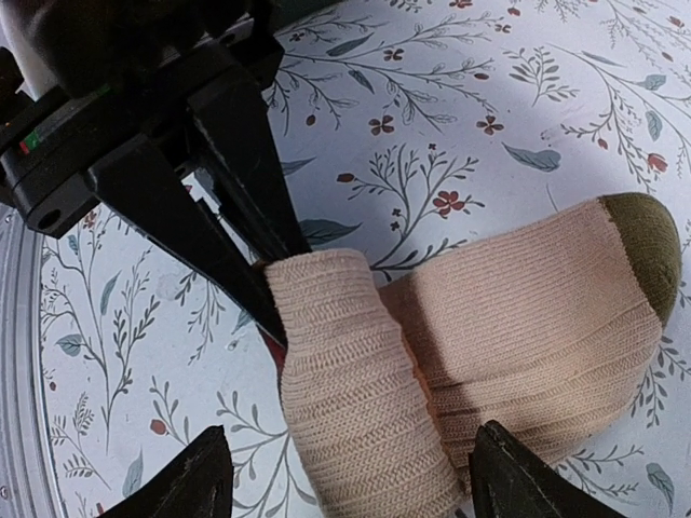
40 centimetres — is pixel <176, 298> closer than that to the camera? yes
Which one is farther, camera-wise: pixel <403, 54> or pixel <40, 239>? pixel <40, 239>
need distance pixel <489, 365> to pixel <176, 298>
A rough figure will do. about 15 centimetres
Does pixel <409, 250> lie farther from the camera than pixel <489, 365>? yes
Find the depth of pixel <129, 79>. A rough figure will do. about 7 centimetres
Estimate depth: pixel <161, 94>. A rough figure will do. about 8 centimetres
